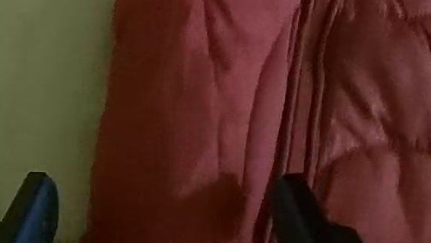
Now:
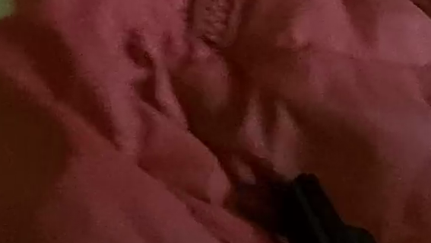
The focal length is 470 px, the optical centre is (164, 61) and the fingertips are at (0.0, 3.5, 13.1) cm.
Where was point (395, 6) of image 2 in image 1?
out of view
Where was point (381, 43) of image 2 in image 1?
[428, 233]
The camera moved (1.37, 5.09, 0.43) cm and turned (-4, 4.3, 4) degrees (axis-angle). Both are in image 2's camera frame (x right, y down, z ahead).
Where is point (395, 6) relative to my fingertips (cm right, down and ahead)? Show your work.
Match in image 1: out of view, so can't triangulate
Depth by eye ≈ 15.9 cm
Right of the camera ≈ 8.6 cm
Down from the camera ≈ -2.0 cm
Offset = (right, down, depth) − fingertips = (8.6, -2.0, 15.9) − (0.0, 3.5, 13.1) = (8.6, -5.5, 2.8) cm
Between the fingers? no
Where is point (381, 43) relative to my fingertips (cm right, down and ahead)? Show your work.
Match in image 1: (428, 233)
Lens distortion: too large to triangulate
Depth by eye ≈ 14.8 cm
Right of the camera ≈ 7.4 cm
Down from the camera ≈ -0.6 cm
Offset = (right, down, depth) − fingertips = (7.4, -0.6, 14.8) − (0.0, 3.5, 13.1) = (7.4, -4.1, 1.7) cm
Between the fingers? no
